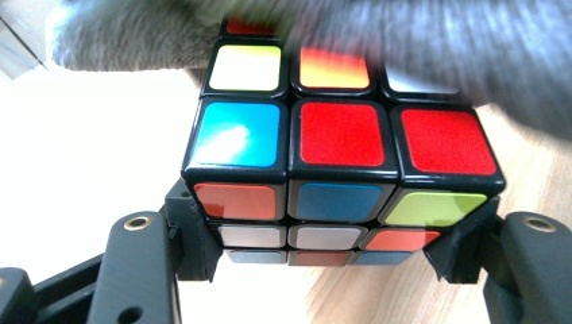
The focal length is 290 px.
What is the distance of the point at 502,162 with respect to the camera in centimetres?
17.0

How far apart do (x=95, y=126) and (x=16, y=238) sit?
11.5 centimetres

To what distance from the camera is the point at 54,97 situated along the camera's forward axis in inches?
13.21

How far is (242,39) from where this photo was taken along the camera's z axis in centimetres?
6.1

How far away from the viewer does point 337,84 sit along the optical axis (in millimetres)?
54

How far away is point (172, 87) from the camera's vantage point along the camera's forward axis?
29.6 cm

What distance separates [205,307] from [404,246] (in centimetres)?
12.0

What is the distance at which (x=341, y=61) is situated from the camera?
57 millimetres

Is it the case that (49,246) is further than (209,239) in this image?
Yes

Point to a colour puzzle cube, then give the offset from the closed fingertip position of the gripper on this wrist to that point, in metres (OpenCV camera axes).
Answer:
(337, 162), offset (-0.002, -0.002, -0.067)

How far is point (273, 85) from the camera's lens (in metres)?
0.054

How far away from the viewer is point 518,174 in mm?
164

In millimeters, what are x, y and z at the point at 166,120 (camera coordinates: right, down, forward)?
(-107, -37, 262)

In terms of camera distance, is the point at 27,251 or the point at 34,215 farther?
the point at 34,215

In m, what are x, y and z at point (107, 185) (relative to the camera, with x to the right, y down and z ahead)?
(-0.139, 0.018, 0.226)

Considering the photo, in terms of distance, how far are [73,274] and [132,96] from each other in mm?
279

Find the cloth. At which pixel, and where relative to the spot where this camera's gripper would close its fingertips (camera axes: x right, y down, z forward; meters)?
(432, 54), offset (0.016, -0.021, -0.060)

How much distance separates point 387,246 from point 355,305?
3.14 inches

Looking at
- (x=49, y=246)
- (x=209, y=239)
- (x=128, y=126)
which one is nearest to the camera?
(x=209, y=239)
